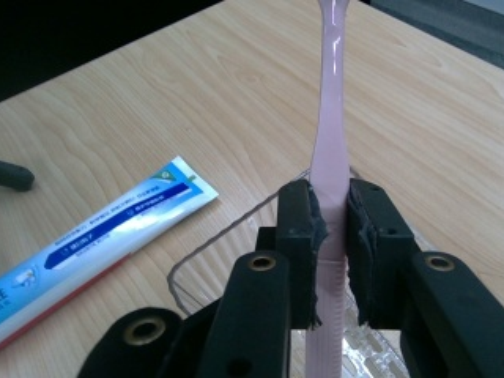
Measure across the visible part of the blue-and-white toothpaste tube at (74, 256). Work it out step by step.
Physical span ≈ 3.6 cm
Endpoints: (62, 239), (92, 281)
Span in the image = √((92 − 62)² + (281 − 239)²) = 52 px
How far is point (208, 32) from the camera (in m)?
0.425
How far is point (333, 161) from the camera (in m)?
0.092
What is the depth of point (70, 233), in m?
0.239
